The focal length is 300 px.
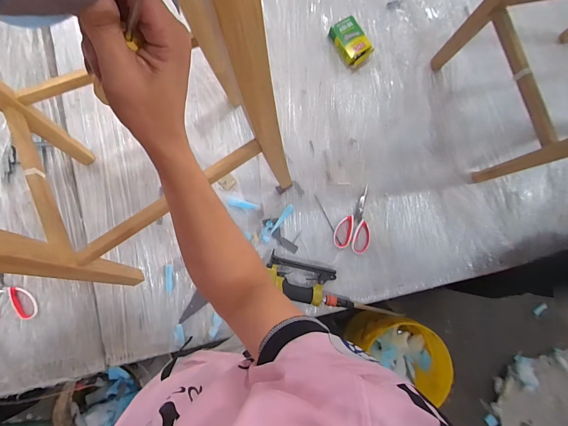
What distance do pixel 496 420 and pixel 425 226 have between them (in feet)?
4.330

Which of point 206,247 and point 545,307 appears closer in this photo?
point 206,247

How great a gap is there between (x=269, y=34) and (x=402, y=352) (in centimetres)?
116.3

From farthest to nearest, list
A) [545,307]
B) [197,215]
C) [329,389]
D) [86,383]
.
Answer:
1. [545,307]
2. [86,383]
3. [197,215]
4. [329,389]

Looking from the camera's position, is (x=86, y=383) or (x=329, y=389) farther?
(x=86, y=383)

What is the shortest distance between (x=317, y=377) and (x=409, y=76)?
0.886m

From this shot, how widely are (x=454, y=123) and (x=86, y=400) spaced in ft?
5.009

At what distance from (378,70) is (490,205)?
502 millimetres

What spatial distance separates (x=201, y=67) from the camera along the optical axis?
0.830 meters

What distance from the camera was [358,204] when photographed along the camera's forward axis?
83.3cm

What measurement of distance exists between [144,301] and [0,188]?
46.0cm

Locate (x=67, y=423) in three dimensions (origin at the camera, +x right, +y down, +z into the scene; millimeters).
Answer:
(-718, 697, 1000)

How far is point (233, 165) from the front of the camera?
53.2cm

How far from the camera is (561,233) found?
0.950 metres

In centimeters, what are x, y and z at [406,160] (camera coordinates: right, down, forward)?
(35.1, -14.9, 86.2)

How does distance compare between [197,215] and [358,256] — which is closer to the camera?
[197,215]

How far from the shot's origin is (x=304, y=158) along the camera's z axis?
2.741ft

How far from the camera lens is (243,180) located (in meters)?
0.816

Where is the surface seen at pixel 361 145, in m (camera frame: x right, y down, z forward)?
(0.221, -0.191, 0.854)

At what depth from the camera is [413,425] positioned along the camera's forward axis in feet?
0.690

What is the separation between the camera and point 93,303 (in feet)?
2.512

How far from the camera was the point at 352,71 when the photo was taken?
0.872 metres

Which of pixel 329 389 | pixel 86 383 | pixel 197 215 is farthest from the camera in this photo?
pixel 86 383
